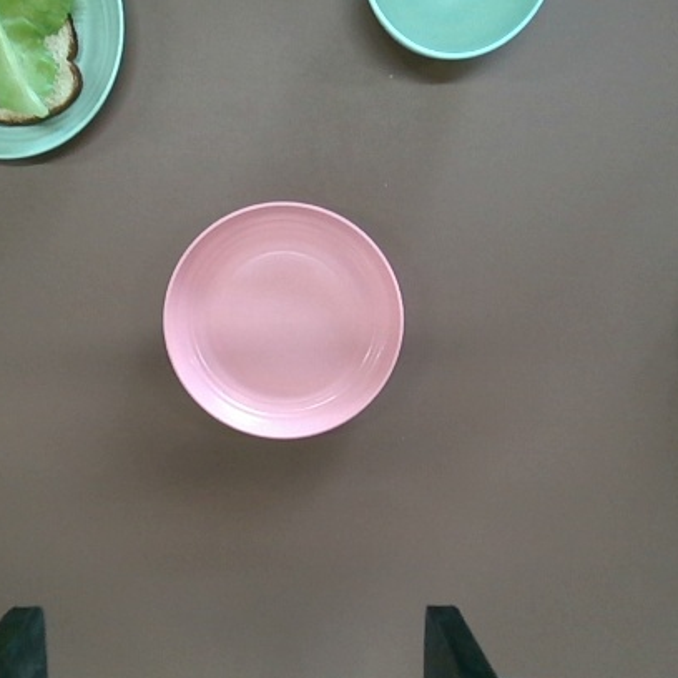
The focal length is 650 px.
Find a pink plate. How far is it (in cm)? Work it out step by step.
Position in the image: (281, 324)
Edge pixels: (199, 237), (366, 404)
Size in the image = √((366 − 199)² + (404 − 237)²) = 236 px
Physical size ≈ 19.5 cm
Depth = focal length × physical size ÷ size in the image = 650 × 19.5 ÷ 236 = 53.7 cm
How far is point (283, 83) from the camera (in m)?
0.508
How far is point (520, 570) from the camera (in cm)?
61.4
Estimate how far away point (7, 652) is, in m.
0.129
